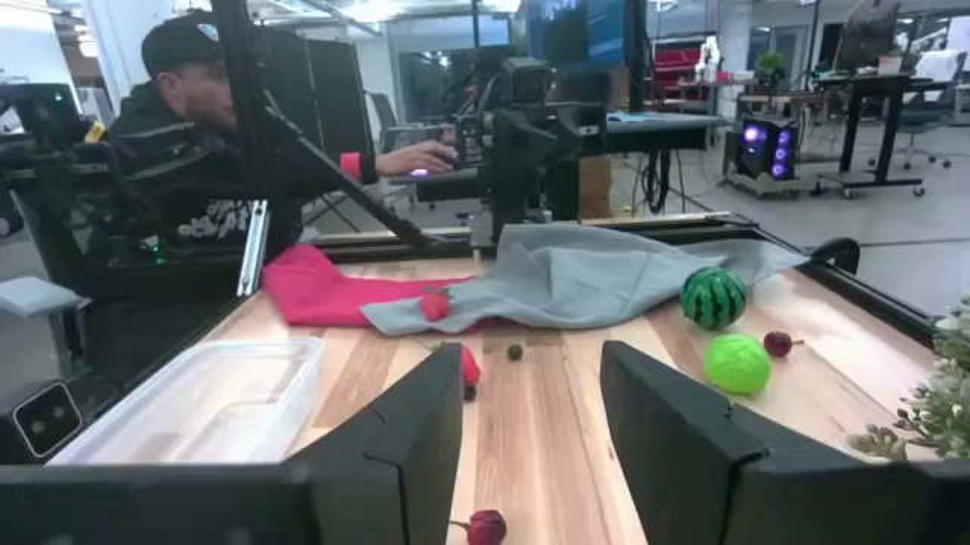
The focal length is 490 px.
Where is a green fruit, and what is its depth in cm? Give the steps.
Position in the image: (735, 356)
Endpoints: (737, 335), (737, 392)
Apparent span = 392 - 335 = 57 px
True span ≈ 4.5 cm
Depth = focal length · true span / apparent span = 490 · 4.5 / 57 = 38.7 cm
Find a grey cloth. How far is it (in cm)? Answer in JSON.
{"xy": [578, 277], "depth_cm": 57.9}
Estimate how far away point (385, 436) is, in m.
0.065
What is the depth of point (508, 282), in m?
0.605
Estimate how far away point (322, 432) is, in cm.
38.2
